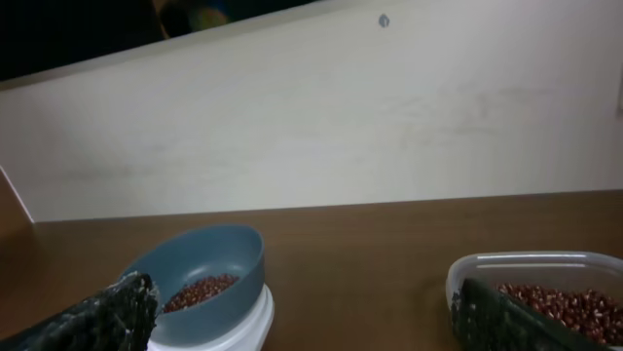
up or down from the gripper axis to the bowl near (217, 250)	down
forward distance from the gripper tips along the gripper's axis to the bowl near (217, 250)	281 millimetres
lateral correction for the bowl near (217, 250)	left 128 millimetres
